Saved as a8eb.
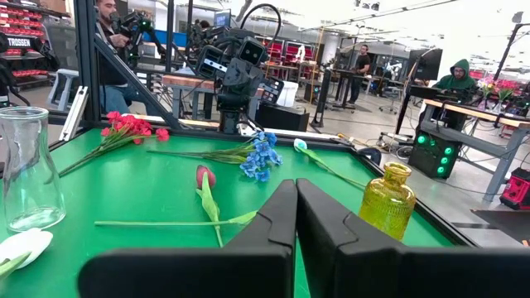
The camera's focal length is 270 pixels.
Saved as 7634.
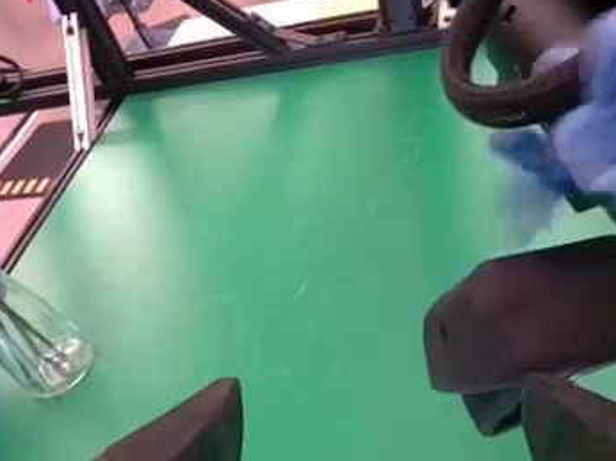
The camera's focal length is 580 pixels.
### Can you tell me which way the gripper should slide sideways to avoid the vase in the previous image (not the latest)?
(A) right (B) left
B

